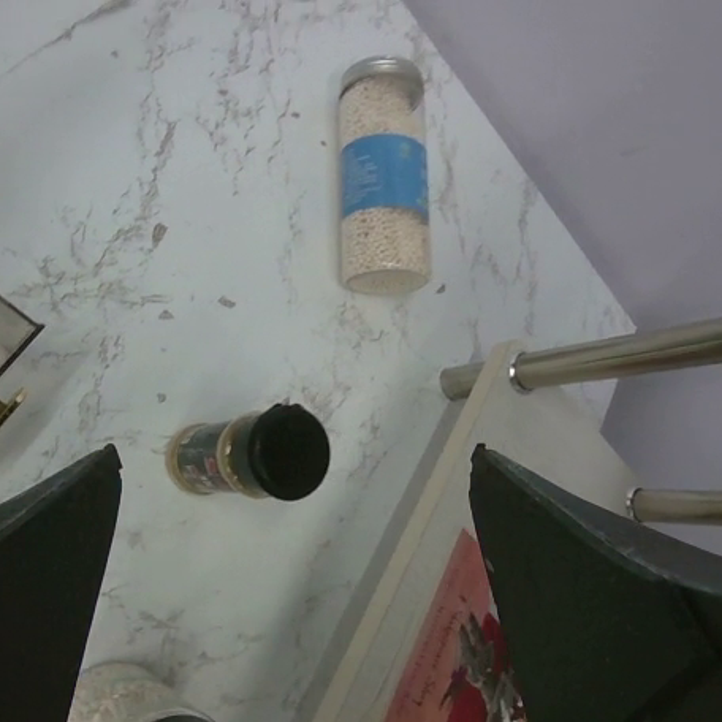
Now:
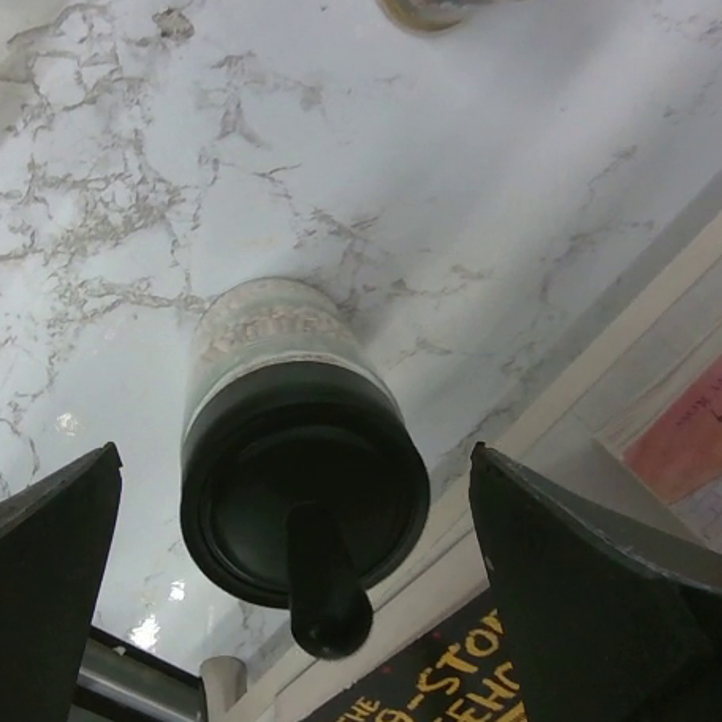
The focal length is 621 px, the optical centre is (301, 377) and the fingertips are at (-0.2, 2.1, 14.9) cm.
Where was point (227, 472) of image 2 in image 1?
out of view
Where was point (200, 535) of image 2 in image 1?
out of view
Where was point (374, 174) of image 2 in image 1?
[178, 582]
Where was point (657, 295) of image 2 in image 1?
[365, 632]
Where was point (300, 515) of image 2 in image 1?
out of view
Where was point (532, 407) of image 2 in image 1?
out of view
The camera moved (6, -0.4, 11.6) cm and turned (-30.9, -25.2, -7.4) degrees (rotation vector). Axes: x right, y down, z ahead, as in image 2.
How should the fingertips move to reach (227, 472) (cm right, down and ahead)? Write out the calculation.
Match in image 1: out of view, so can't triangulate
Depth by eye ≈ 14.1 cm
Right of the camera = (x − centre x) × depth / focal length = (227 − 301) × 14.1 / 621 = -1.7 cm
Down from the camera = (y − centre y) × depth / focal length = (472 − 377) × 14.1 / 621 = 2.2 cm
Offset = (right, down, depth) − fingertips = (-1.7, 2.2, 14.1) − (-0.2, 2.1, 14.9) = (-1.5, 0.1, -0.8) cm
Would closing now pinch that exact spot? yes
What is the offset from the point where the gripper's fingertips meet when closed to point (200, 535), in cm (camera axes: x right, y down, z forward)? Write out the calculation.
Match in image 1: out of view, so can't triangulate
Depth by eye ≈ 14.7 cm
Right of the camera = (x − centre x) × depth / focal length = (200 − 301) × 14.7 / 621 = -2.4 cm
Down from the camera = (y − centre y) × depth / focal length = (535 − 377) × 14.7 / 621 = 3.7 cm
Offset = (right, down, depth) − fingertips = (-2.4, 3.7, 14.7) − (-0.2, 2.1, 14.9) = (-2.2, 1.6, -0.2) cm
Would closing now pinch that exact spot? maybe
